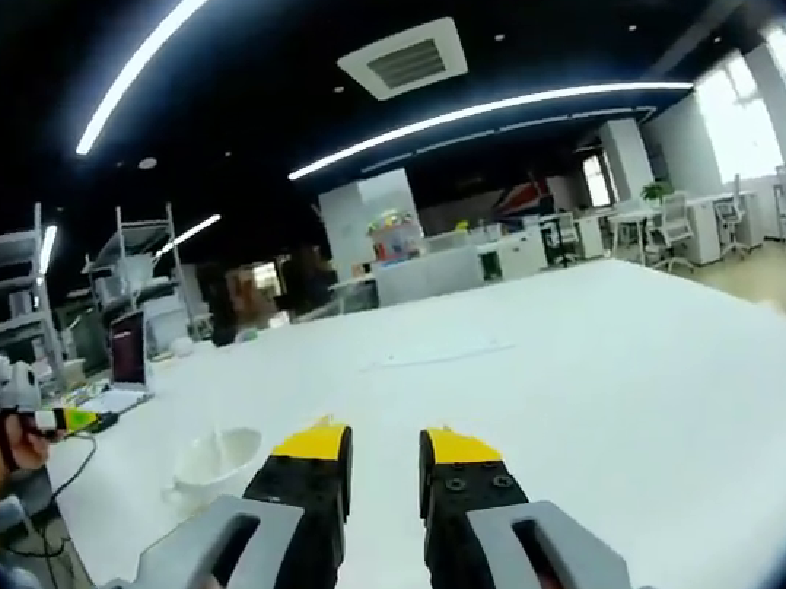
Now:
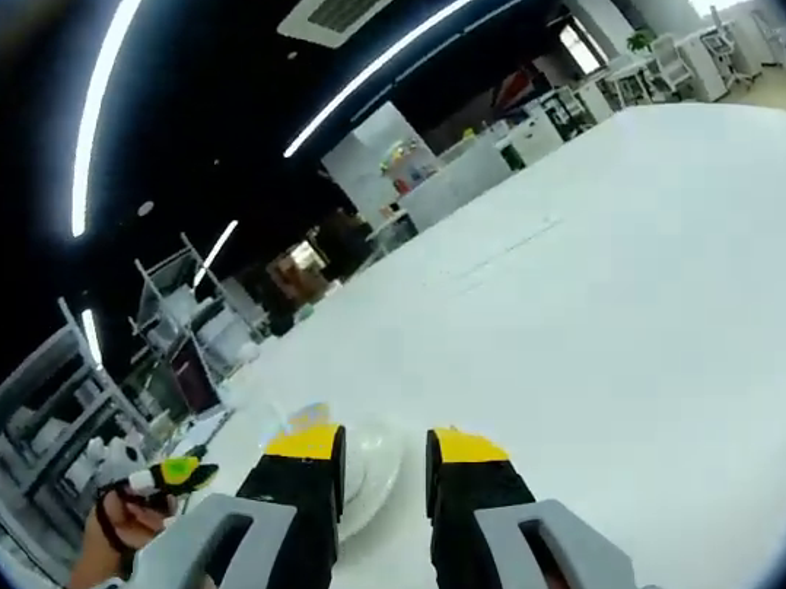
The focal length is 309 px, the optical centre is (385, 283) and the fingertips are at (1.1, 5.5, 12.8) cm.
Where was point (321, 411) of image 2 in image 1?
[251, 437]
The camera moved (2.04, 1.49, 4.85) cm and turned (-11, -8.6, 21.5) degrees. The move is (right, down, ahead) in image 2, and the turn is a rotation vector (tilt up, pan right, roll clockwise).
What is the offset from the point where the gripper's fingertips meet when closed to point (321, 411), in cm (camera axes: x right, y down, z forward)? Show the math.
Match in image 1: (251, 437)
Lens distortion: too large to triangulate
Depth ≈ 24.2 cm
Right of the camera ≈ -5.4 cm
Down from the camera ≈ 10.8 cm
Offset = (right, down, depth) - fingertips = (-5.4, 10.8, 24.2) - (1.1, 5.5, 12.8) = (-6.5, 5.3, 11.4) cm
Between the fingers? no
